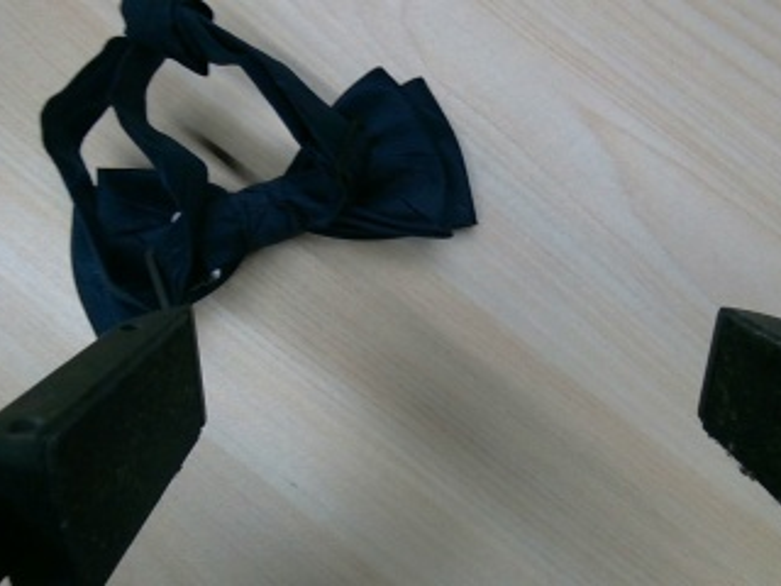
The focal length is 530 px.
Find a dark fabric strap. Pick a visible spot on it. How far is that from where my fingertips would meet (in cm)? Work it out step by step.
Where the fingertips would meet: at (446, 323), depth ~ 11.2 cm
Dark fabric strap: at (167, 233), depth ~ 14.7 cm
Ahead = object depth - fingertip depth = 14.7 - 11.2 = 3.5 cm
Right of the fingertips ~ -7.5 cm
Down from the fingertips ~ -2.3 cm
Total distance = sqrt(ahead**2 + right**2 + down**2) = sqrt(3.5**2 + (-7.5)**2 + (-2.3)**2) = 8.6 cm
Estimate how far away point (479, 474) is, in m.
0.16
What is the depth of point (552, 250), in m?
0.16
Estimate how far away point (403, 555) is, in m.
0.16
